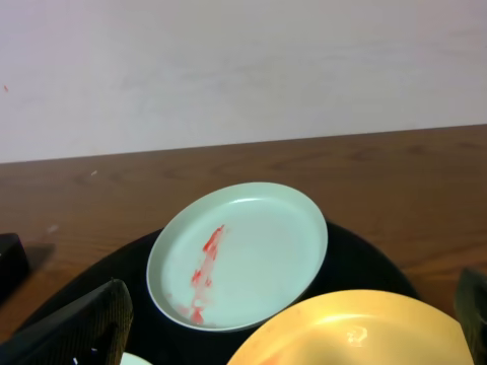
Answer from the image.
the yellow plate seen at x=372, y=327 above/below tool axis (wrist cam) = 13 cm down.
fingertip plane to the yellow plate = 11 cm.
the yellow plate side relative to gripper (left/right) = Right.
